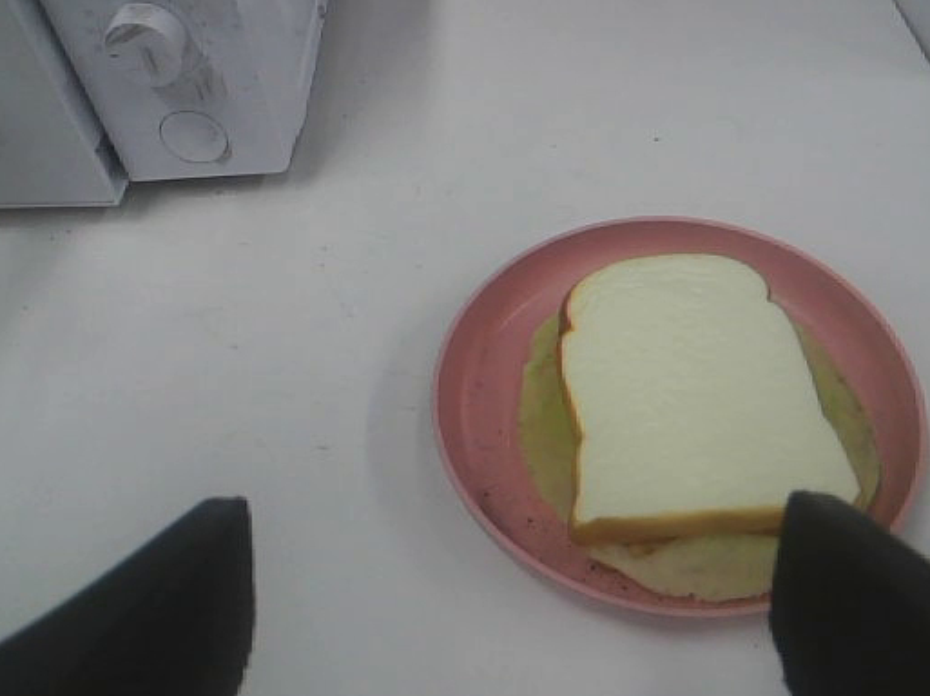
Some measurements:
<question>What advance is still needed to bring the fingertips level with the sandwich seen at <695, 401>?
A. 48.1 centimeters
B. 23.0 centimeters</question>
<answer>B.</answer>
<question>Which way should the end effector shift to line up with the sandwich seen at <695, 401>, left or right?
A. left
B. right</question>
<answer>B.</answer>
